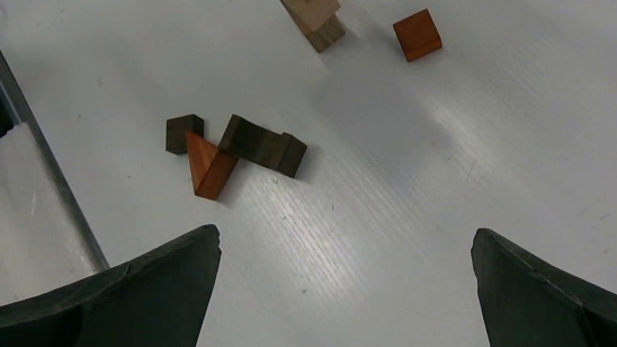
Query: If the wrist camera rolled 180 degrees about its lens axis, on which side of the darker block @ (189, 123) would the reddish-brown cube @ (417, 33) appear, left or right?
Result: left
Query: Would you disagree or agree with calling it a mistake to say the reddish-brown cube @ (417, 33) is right of the gripper from the camera's view?
Result: disagree
